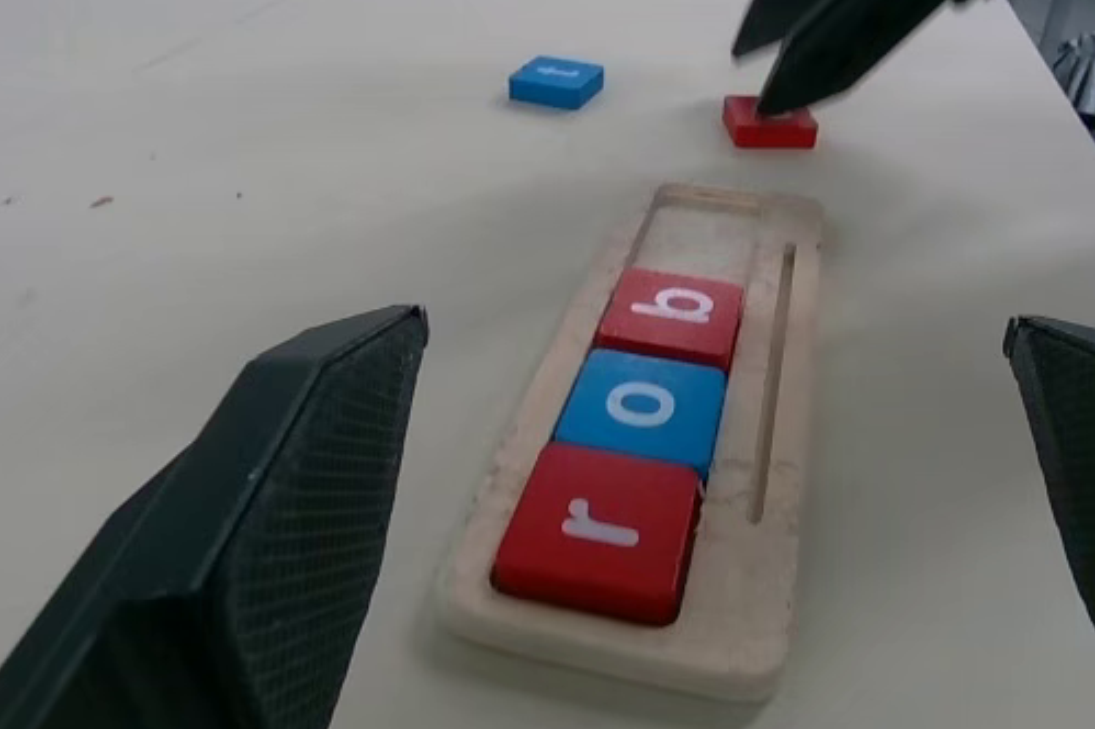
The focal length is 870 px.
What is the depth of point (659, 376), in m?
0.197
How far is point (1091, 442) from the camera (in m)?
0.085
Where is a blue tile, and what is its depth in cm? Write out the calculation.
Pixel: (641, 405)
Opposite edges: (574, 389), (718, 425)
Size in pixels = sqrt((718 - 574)**2 + (425 - 389)**2) = 148 px
Physical size ~ 3.3 cm
Depth = focal length * physical size / size in pixels = 870 * 3.3 / 148 = 19.4 cm
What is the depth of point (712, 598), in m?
0.153
